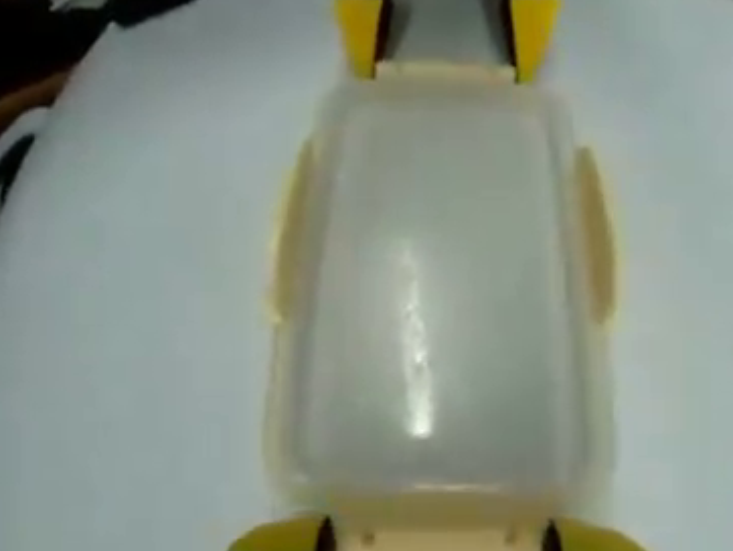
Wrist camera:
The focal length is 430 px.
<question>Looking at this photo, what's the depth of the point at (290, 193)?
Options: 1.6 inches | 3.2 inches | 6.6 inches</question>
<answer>6.6 inches</answer>
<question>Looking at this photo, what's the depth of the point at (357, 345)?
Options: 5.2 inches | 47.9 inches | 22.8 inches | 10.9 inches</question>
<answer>5.2 inches</answer>
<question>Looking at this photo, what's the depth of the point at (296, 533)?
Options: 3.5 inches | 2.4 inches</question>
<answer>3.5 inches</answer>
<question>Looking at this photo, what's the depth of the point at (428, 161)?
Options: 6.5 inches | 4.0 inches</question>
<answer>6.5 inches</answer>
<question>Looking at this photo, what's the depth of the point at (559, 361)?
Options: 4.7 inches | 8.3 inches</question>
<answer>4.7 inches</answer>
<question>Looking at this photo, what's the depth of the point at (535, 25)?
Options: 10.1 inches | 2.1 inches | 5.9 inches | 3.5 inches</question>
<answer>5.9 inches</answer>
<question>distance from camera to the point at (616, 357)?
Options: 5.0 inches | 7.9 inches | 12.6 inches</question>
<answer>5.0 inches</answer>
